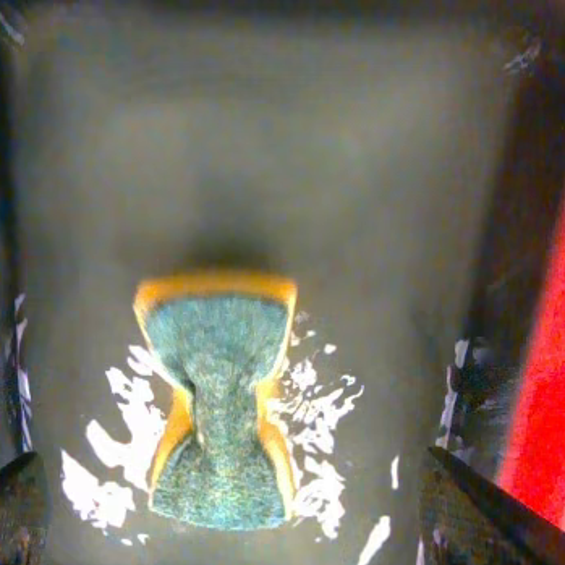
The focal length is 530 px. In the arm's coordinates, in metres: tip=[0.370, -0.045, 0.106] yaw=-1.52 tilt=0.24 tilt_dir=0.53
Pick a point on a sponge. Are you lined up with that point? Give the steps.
Sponge: at (214, 314)
Spot straight below the gripper: (262, 331)
Offset right in the image ≈ -0.016 m
Offset up in the image ≈ 0.005 m
Image right, in the arm's axes = (cos(yaw), sin(yaw)) = (cos(-1.52), sin(-1.52)) = (0.051, -0.999)
Image up, in the arm's axes = (-sin(yaw), cos(yaw)) = (0.999, 0.051)
Move = offset right * image right + offset up * image up = -0.016 * (0.051, -0.999) + 0.005 * (0.999, 0.051) = (0.004, 0.016) m
Goal = tip + move = (0.370, -0.045) + (0.004, 0.016) = (0.374, -0.029) m
Length of the move = sqrt(0.004^2 + 0.016^2) = 0.016 m
Lined up (within 0.02 m)? 0.016 < 0.02, so yes
